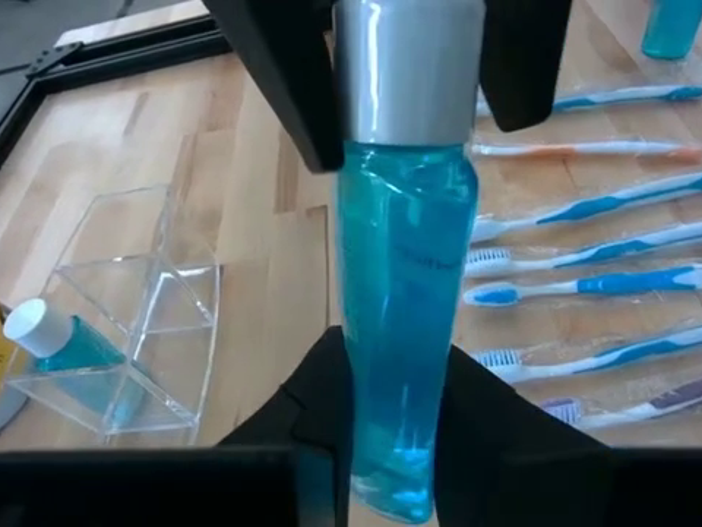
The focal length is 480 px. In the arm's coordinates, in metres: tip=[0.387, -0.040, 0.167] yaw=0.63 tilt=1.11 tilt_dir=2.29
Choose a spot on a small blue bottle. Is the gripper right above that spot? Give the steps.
Small blue bottle: at (404, 70)
Spot straight below the gripper: (383, 350)
Gap right in the picture ≈ 0.011 m
Gap up in the picture ≈ 0.003 m
Picture right, in the arm's axes = (cos(yaw), sin(yaw)) = (cos(0.63), sin(0.63)) = (0.808, 0.589)
Picture up, in the arm's axes = (-sin(yaw), cos(yaw)) = (-0.589, 0.808)
Move = gap right × picture right + gap up × picture up = 0.011 × (0.808, 0.589) + 0.003 × (-0.589, 0.808) = (0.007, 0.009) m
Goal = tip + move = (0.387, -0.040) + (0.007, 0.009) = (0.394, -0.031) m
Length of the move = √(0.007² + 0.009²) = 0.011 m
Lined up (within 0.02 m)? 0.011 < 0.02, so yes
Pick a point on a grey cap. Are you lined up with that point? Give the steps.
Grey cap: at (408, 41)
Spot straight below the gripper: (383, 350)
Gap right in the picture ≈ 0.012 m
Gap up in the picture ≈ 0.005 m
Picture right, in the arm's axes = (cos(yaw), sin(yaw)) = (cos(0.63), sin(0.63)) = (0.808, 0.589)
Picture up, in the arm's axes = (-sin(yaw), cos(yaw)) = (-0.589, 0.808)
Move = gap right × picture right + gap up × picture up = 0.012 × (0.808, 0.589) + 0.005 × (-0.589, 0.808) = (0.007, 0.011) m
Goal = tip + move = (0.387, -0.040) + (0.007, 0.011) = (0.394, -0.029) m
Length of the move = √(0.007² + 0.011²) = 0.013 m
Lined up (within 0.02 m)? 0.013 < 0.02, so yes
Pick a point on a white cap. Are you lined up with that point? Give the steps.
White cap: at (37, 327)
Spot straight below the gripper: (383, 350)
Gap right in the picture ≈ -0.174 m
Gap up in the picture ≈ 0.076 m
Picture right, in the arm's axes = (cos(yaw), sin(yaw)) = (cos(0.63), sin(0.63)) = (0.808, 0.589)
Picture up, in the arm's axes = (-sin(yaw), cos(yaw)) = (-0.589, 0.808)
Move = gap right × picture right + gap up × picture up = -0.174 × (0.808, 0.589) + 0.076 × (-0.589, 0.808) = (-0.185, -0.041) m
Goal = tip + move = (0.387, -0.040) + (-0.185, -0.041) = (0.202, -0.081) m
Length of the move = √((-0.185)² + (-0.041)²) = 0.189 m
Lined up (within 0.02 m)? 0.189 ≥ 0.02, so no
